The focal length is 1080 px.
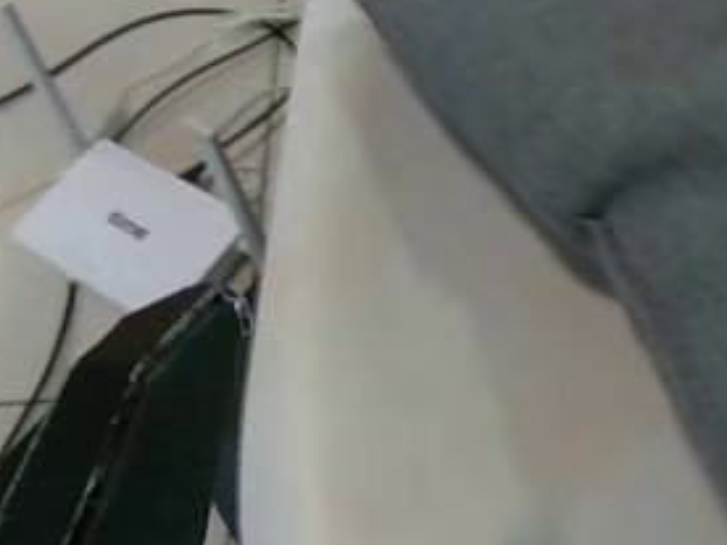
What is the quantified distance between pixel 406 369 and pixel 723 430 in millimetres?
88

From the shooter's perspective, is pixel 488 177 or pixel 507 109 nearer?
pixel 507 109

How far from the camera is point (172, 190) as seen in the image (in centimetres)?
78.8

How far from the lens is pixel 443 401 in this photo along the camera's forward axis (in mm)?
259

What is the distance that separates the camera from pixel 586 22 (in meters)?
0.23

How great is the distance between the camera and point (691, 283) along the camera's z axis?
20.2cm

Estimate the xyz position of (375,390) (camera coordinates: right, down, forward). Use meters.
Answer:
(0.004, 0.028, 0.261)

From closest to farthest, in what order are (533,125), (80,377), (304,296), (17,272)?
(80,377), (533,125), (304,296), (17,272)

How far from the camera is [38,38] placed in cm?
92.1

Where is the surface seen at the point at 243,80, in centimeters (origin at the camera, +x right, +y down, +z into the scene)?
(-9.2, -15.2, 86.3)

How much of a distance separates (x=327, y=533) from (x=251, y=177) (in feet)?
1.93

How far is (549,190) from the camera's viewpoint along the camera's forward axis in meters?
0.23

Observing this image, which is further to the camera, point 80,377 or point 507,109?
point 507,109

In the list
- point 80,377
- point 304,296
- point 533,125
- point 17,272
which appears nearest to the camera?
point 80,377

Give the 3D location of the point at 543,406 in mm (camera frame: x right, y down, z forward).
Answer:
(43, 31, 254)

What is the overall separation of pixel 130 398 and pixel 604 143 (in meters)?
0.15

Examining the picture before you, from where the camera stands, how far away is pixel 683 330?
0.20 meters

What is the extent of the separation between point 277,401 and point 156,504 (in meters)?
0.17

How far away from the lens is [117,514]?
0.274ft

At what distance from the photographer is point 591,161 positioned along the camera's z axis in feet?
0.72

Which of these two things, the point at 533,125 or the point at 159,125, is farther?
the point at 159,125

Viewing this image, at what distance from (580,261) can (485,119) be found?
0.05 meters

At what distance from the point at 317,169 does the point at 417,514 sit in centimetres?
9.3
